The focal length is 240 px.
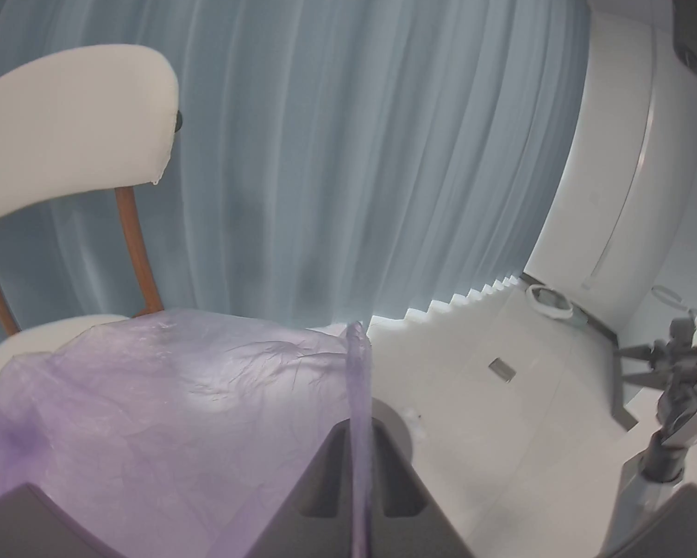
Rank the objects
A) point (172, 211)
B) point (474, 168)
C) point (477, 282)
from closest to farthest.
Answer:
point (172, 211)
point (474, 168)
point (477, 282)

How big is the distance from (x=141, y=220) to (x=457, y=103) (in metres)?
0.91

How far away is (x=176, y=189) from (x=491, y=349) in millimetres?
1301

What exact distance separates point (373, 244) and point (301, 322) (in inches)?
14.06

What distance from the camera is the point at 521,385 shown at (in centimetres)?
84.3

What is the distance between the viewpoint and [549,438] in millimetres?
610

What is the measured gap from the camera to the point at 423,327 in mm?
1096

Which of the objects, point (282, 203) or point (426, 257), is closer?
point (282, 203)

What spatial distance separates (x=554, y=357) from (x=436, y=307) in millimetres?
743

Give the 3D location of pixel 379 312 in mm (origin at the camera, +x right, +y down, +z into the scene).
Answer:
(135, 141, 1014)

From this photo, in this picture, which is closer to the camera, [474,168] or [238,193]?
[238,193]

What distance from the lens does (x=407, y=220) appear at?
817mm

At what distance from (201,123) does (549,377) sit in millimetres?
1555

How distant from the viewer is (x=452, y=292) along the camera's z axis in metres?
1.21

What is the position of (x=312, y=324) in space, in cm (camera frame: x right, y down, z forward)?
(-12.3, 15.4, 80.2)

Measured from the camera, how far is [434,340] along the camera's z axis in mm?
1027

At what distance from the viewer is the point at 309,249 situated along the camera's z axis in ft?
2.22

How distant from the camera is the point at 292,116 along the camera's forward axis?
1.474 feet

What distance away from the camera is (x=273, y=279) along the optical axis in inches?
22.70

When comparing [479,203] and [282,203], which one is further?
[479,203]

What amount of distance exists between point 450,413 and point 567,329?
1341 mm

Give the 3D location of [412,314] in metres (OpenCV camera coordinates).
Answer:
(0.324, 0.179, 1.174)

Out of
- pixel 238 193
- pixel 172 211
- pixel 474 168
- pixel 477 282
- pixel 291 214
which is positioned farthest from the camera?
pixel 477 282
